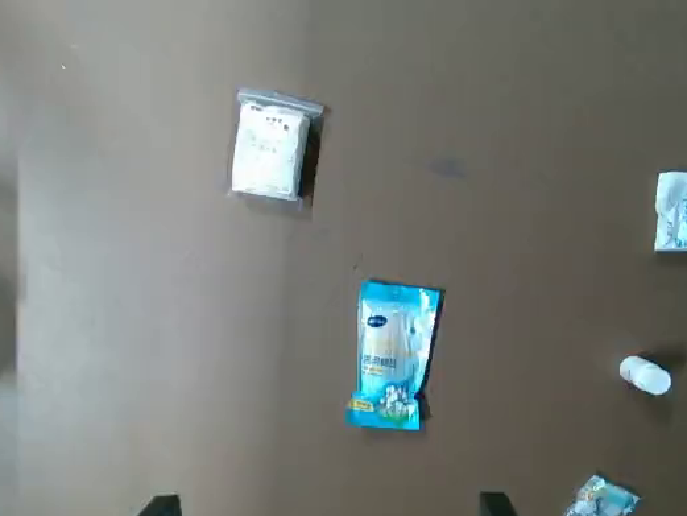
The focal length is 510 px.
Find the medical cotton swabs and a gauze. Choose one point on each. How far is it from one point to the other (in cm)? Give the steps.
Medical cotton swabs: pixel (397, 354), depth ≈ 60.8 cm
Gauze: pixel (270, 148), depth ≈ 54.8 cm
Offset across the image ≈ 26.5 cm
Depth offset = 60.8 − 54.8 = 6.0 cm
Straight-line distance = √(offset across the image² + depth offset²) = √(26.5² + 6.0²) = 27.2 cm
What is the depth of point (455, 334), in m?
0.61
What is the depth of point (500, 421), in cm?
63.6
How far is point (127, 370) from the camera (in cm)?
62.0
